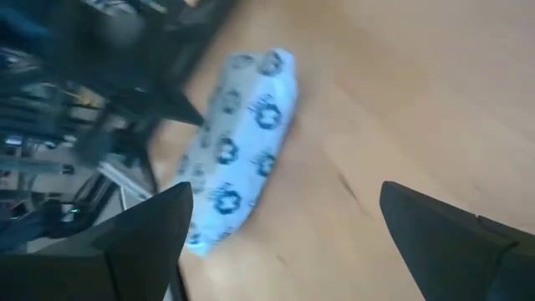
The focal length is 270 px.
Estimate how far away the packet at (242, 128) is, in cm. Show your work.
Actual size ≈ 20.2 cm
Edge pixels: (188, 249), (278, 49)
Size in the image = sqrt((278 - 188)^2 + (249 - 49)^2) = 219 px
Distance from the camera = focal length * actual size / size in the image = 270 * 20.2 / 219 = 24.9 cm
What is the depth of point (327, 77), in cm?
25.2
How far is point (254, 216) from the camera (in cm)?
27.8
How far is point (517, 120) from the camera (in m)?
0.153
